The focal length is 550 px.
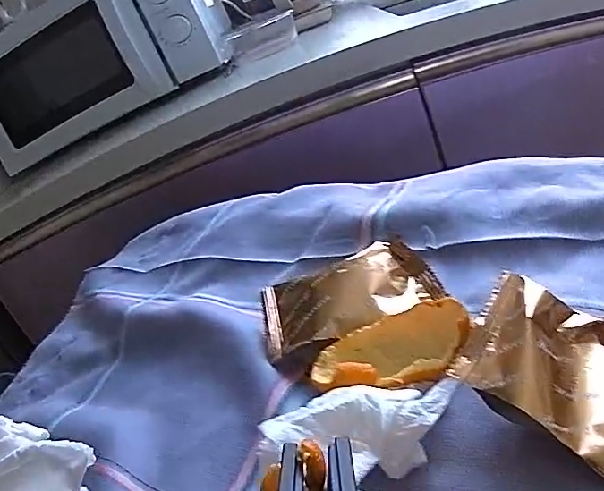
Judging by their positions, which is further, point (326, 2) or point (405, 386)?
point (326, 2)

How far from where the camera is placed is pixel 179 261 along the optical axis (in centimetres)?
45.7

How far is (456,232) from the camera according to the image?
344 mm

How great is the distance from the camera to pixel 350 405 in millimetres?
211

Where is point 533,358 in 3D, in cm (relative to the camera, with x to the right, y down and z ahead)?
(9.6, 4.4, 20.9)

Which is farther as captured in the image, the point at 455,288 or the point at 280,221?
the point at 280,221

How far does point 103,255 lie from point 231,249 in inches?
16.25

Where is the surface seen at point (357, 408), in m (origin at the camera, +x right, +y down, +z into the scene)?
(0.022, 0.064, 0.210)

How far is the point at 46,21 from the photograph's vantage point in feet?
2.597

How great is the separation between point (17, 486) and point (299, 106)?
0.586 m

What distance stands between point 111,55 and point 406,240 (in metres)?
0.677

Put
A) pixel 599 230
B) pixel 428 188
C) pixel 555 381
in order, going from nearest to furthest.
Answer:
pixel 555 381 → pixel 599 230 → pixel 428 188

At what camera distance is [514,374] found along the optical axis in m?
0.207

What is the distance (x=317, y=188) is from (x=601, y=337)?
0.295 metres

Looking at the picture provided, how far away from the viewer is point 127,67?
32.92 inches

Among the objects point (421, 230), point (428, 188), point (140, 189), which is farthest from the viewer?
point (140, 189)

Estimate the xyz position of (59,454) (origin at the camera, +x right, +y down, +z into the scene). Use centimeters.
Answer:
(-8.9, 7.3, 17.5)

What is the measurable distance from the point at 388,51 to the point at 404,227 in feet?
1.189

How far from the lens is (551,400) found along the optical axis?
196 millimetres

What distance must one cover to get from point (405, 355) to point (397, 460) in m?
0.061

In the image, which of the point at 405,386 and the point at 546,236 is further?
the point at 546,236

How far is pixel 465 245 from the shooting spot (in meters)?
0.333

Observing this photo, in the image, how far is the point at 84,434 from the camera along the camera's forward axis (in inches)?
12.27
